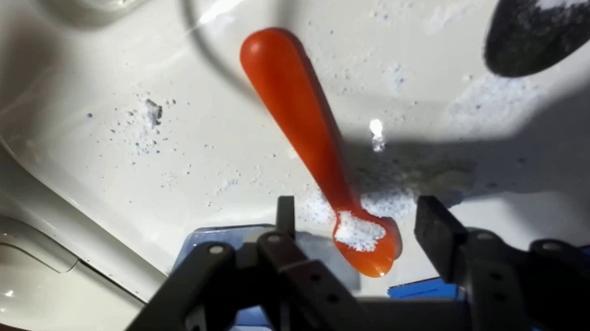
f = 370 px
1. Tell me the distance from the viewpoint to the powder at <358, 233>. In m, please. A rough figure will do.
0.21 m.
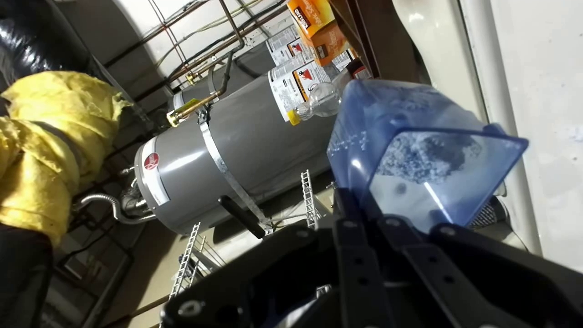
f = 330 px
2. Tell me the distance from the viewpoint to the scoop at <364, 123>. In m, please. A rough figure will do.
0.15 m.
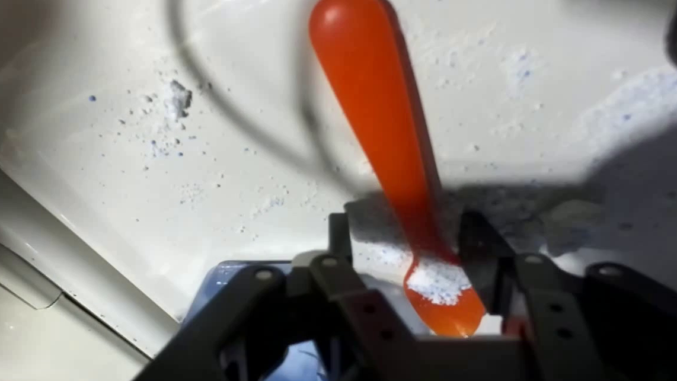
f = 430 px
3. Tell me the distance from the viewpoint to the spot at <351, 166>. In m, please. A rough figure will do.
0.16 m.
